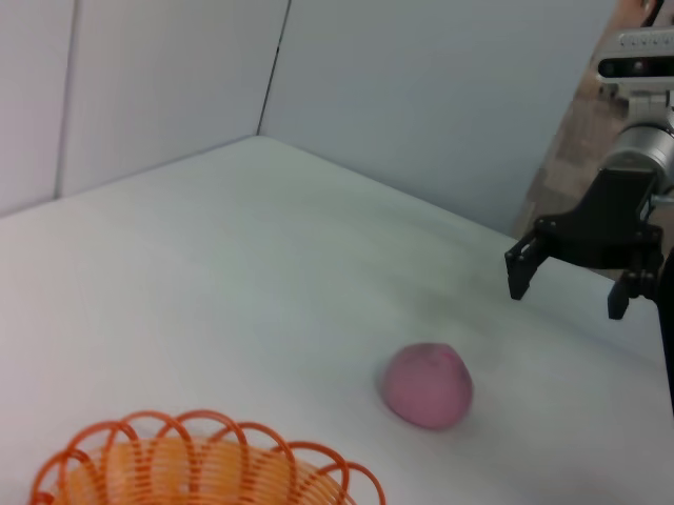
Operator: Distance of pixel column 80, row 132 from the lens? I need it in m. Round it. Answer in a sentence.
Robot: The distance from the camera to pixel column 80, row 132 is 0.59 m.
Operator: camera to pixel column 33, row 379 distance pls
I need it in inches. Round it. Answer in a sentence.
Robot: Pixel column 33, row 379 lies at roughly 16 in from the camera.
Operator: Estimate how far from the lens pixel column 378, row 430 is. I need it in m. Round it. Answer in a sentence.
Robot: Pixel column 378, row 430 lies at roughly 0.45 m from the camera.
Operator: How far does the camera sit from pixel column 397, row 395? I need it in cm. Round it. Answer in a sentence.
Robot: The z-distance from the camera to pixel column 397, row 395 is 46 cm.
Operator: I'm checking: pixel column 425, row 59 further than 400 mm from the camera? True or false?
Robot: true
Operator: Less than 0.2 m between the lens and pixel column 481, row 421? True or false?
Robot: false
